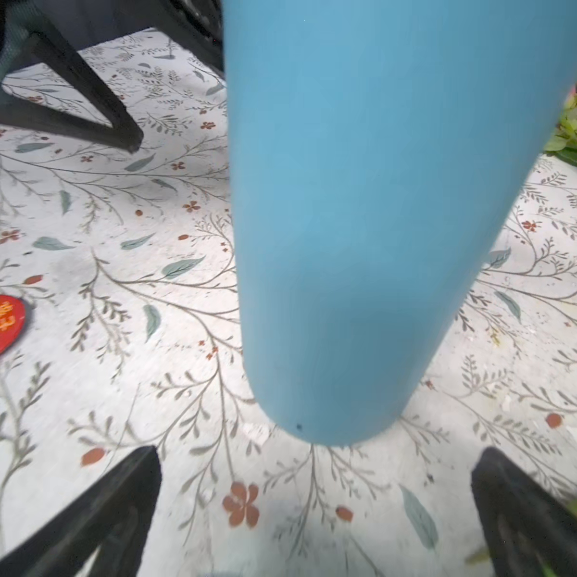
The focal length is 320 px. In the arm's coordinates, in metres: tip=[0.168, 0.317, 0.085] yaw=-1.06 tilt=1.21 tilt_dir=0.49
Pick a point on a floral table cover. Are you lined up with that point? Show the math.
Floral table cover: pixel (86, 229)
Going straight down, the gripper lands at: (306, 514)
Error right in the picture: about -0.175 m
Error up in the picture: about 0.174 m
Picture right, in the arm's axes = (cos(yaw), sin(yaw)) = (cos(-1.06), sin(-1.06)) = (0.489, -0.872)
Picture up, in the arm's axes = (-sin(yaw), cos(yaw)) = (0.872, 0.489)
Move = error right * picture right + error up * picture up = -0.175 * (0.489, -0.872) + 0.174 * (0.872, 0.489) = (0.066, 0.238) m
Goal = tip + move = (0.168, 0.317) + (0.066, 0.238) = (0.234, 0.555) m
Length of the move = sqrt(0.066^2 + 0.238^2) = 0.247 m
Lined up (within 0.02 m)? 0.247 >= 0.02, so no
